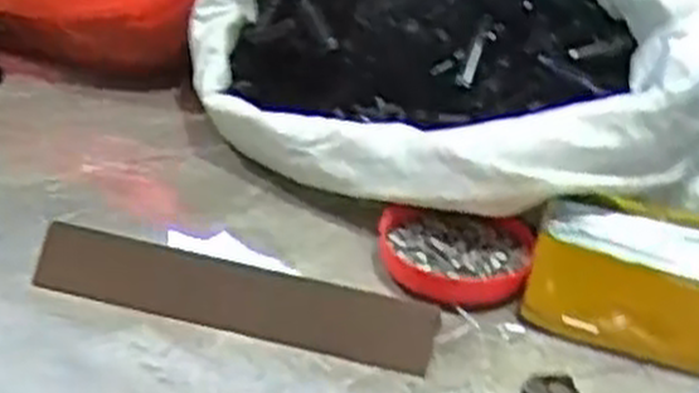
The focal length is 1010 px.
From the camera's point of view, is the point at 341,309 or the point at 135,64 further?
the point at 135,64

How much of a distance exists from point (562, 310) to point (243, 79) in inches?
11.52

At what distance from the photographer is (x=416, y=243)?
0.601 meters

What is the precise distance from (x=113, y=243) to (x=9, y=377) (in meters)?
0.094

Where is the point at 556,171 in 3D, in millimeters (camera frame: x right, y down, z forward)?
(117, -14, 569)

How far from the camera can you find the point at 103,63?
765 mm

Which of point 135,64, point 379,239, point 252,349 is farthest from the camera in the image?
point 135,64

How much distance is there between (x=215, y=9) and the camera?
2.373ft

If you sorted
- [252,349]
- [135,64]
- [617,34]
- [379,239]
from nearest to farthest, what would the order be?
[252,349], [379,239], [617,34], [135,64]

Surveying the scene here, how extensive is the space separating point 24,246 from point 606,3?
41.7 centimetres

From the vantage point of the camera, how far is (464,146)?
588 millimetres

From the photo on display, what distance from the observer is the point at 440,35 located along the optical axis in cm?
73.2

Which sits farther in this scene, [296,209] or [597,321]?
[296,209]

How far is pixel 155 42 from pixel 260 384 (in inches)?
13.37

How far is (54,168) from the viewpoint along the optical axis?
2.239 feet

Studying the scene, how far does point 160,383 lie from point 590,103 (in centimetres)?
28.5

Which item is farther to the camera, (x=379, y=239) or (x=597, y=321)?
(x=379, y=239)

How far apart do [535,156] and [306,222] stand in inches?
6.20

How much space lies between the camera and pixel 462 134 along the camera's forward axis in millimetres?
595

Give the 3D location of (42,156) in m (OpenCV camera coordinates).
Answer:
(-0.209, -0.027, 0.696)

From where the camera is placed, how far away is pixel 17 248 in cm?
58.3

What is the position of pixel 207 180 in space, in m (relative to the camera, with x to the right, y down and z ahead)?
(-0.095, -0.011, 0.678)

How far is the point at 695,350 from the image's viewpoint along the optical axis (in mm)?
530
